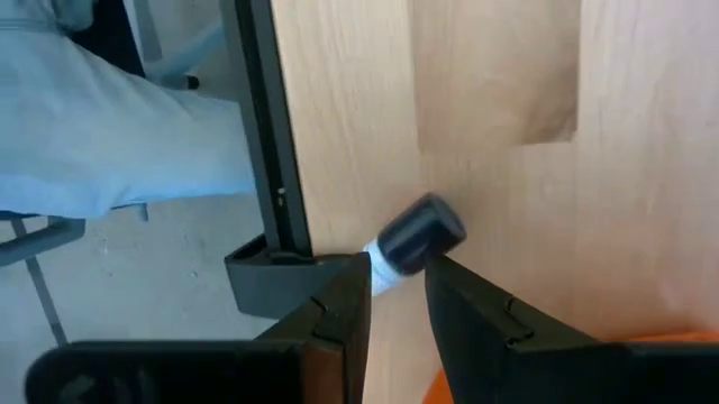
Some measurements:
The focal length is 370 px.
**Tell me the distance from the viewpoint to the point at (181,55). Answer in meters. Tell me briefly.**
Estimated at 0.866m.

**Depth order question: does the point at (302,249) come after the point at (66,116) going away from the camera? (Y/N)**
N

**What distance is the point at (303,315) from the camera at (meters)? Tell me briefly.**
Around 0.066m.

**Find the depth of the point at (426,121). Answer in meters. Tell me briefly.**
Roughly 0.116m from the viewpoint.

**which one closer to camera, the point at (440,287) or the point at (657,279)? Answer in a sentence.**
It looks like the point at (440,287) is nearer.

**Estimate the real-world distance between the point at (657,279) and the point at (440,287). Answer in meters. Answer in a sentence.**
That's roughly 0.076m.

